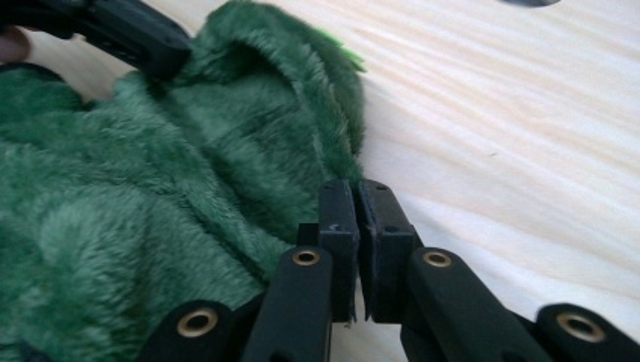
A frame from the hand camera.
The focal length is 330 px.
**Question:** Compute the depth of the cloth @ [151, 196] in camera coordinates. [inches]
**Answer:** 3.9 in from the camera.

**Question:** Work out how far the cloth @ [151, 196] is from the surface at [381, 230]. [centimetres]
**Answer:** Around 7.1 cm, point to point.

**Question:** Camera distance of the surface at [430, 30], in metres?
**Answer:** The surface at [430, 30] sits about 0.188 m away.

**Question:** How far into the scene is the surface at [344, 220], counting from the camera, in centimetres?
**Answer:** I'd say 7.8 cm.

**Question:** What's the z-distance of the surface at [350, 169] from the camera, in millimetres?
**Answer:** Maybe 114 mm.

